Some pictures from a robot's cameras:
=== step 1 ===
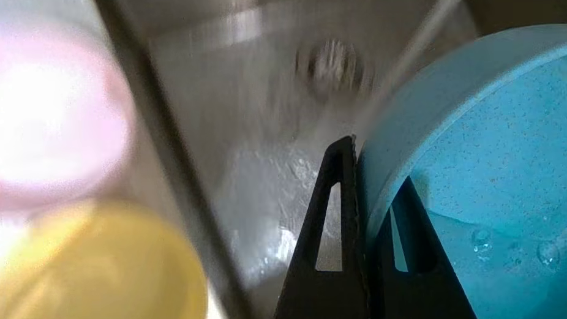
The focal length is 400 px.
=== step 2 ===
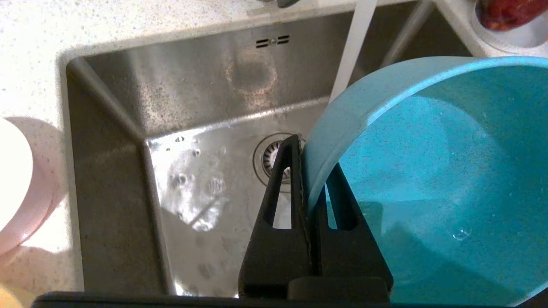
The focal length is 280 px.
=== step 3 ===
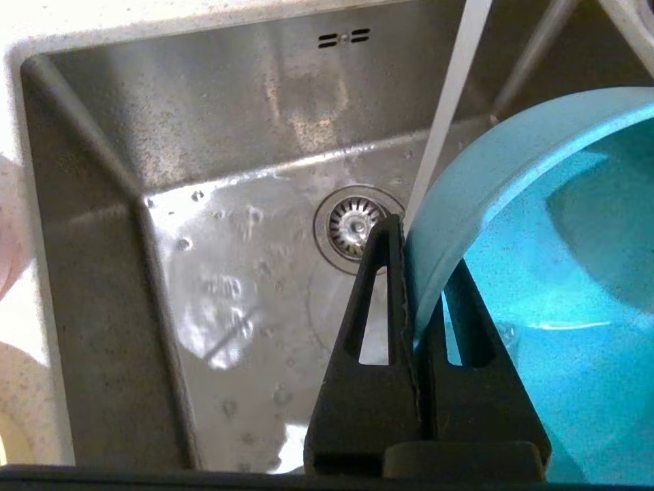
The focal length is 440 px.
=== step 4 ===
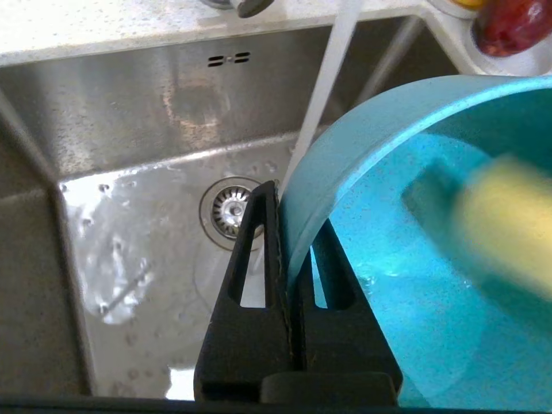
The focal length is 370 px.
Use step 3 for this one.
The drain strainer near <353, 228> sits 52 centimeters from the camera.
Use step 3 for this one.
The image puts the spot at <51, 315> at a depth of 27 centimeters.
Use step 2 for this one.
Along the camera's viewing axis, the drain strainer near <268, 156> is 51 centimeters out.
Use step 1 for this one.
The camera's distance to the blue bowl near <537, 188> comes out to 15 centimeters.
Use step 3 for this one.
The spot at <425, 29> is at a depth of 42 centimeters.
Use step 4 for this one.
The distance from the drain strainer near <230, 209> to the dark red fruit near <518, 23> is 40 centimeters.
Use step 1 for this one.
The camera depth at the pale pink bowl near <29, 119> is 32 centimeters.
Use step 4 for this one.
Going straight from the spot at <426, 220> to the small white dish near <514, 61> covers 41 centimeters.
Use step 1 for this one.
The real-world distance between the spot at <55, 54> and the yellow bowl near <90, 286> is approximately 17 centimeters.
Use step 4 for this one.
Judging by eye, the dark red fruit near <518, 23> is 44 centimeters from the camera.
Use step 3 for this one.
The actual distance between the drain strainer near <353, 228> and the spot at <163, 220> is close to 21 centimeters.
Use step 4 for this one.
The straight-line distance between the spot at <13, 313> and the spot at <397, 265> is 28 centimeters.
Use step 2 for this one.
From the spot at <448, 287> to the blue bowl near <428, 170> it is 6 centimeters.
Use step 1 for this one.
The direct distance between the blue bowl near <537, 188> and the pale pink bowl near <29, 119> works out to 34 centimeters.
